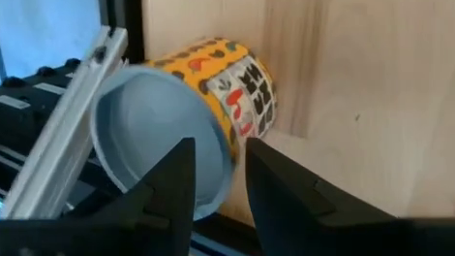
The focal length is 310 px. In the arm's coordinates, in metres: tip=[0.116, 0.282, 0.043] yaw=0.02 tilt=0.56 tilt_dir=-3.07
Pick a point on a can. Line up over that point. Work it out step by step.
Can: at (199, 93)
Where the gripper would land: (235, 141)
Offset right in the picture ≈ -0.012 m
Offset up in the picture ≈ 0.018 m
Picture right, in the arm's axes = (cos(yaw), sin(yaw)) = (cos(0.02), sin(0.02)) = (1.000, 0.020)
Picture up, in the arm's axes = (-sin(yaw), cos(yaw)) = (-0.020, 1.000)
Move = offset right × picture right + offset up × picture up = -0.012 × (1.000, 0.020) + 0.018 × (-0.020, 1.000) = (-0.012, 0.018) m
Target = tip + move = (0.116, 0.282) + (-0.012, 0.018) = (0.104, 0.300) m
Length of the move = √((-0.012)² + 0.018²) = 0.022 m
Lined up before the move (within 0.02 m)? 0.022 ≥ 0.02, so no
